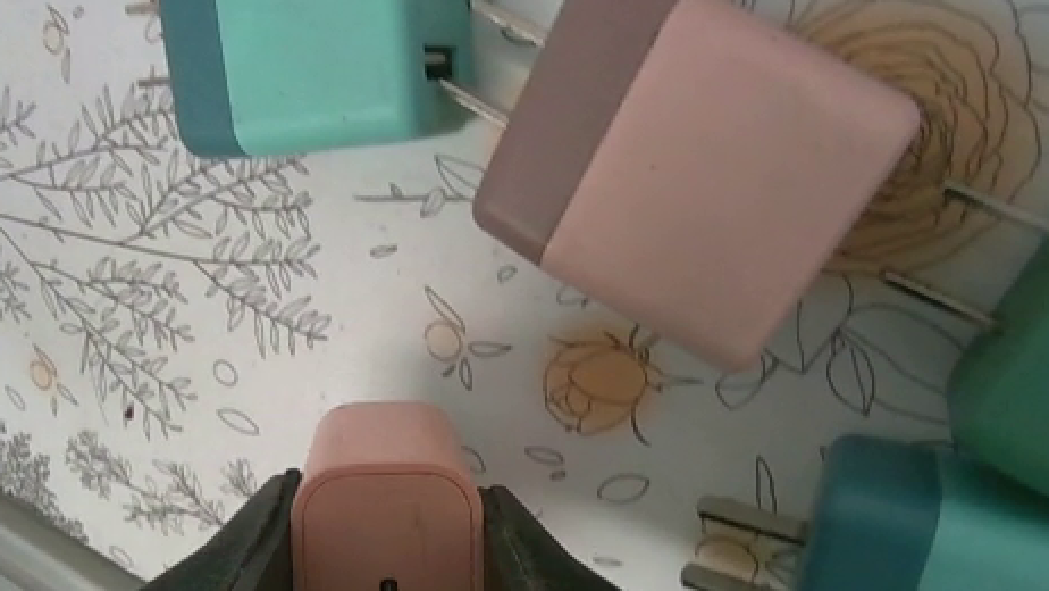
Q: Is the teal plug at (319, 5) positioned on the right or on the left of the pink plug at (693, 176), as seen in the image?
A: left
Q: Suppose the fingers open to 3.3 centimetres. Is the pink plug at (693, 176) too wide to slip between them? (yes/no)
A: yes
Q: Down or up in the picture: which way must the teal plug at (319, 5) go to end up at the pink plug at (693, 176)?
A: down
